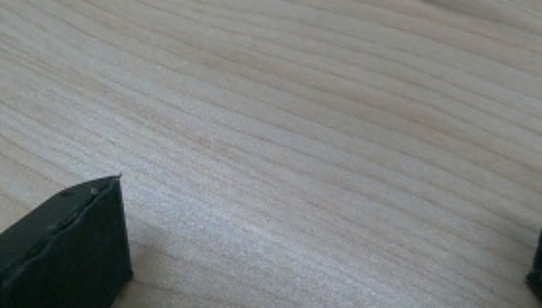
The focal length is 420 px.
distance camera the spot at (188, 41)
138 millimetres

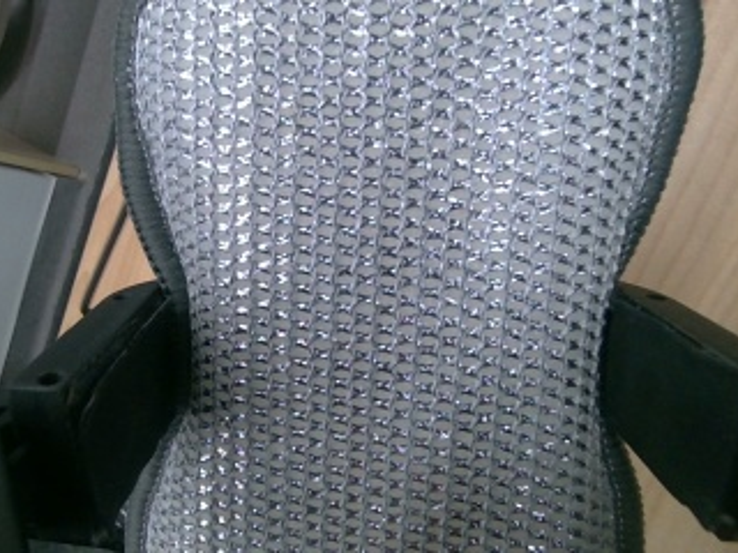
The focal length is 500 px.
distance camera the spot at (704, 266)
236 millimetres

